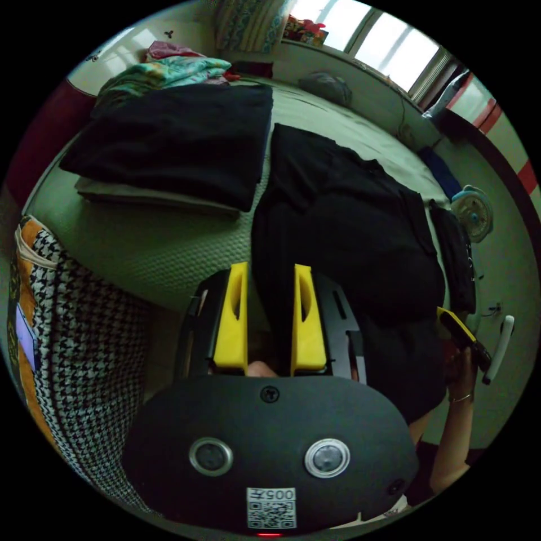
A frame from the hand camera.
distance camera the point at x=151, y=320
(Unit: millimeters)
About 779 mm.
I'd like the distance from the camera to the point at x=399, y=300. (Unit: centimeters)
About 36 cm.
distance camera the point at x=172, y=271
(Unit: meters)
About 0.28 m.
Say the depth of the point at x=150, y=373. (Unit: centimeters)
About 70 cm.
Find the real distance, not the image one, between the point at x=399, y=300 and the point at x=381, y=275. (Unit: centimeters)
About 10 cm.
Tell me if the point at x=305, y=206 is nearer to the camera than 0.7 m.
Yes.
